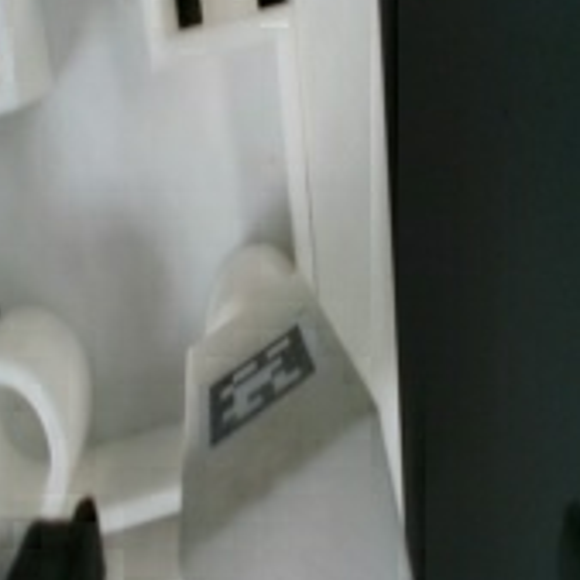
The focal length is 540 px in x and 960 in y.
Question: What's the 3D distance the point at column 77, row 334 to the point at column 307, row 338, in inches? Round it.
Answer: 3 inches

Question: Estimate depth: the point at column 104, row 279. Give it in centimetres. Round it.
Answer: 16 centimetres

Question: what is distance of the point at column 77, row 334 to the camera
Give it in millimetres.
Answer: 161 millimetres

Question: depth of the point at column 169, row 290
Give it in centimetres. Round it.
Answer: 16 centimetres

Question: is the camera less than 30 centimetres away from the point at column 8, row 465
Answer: yes

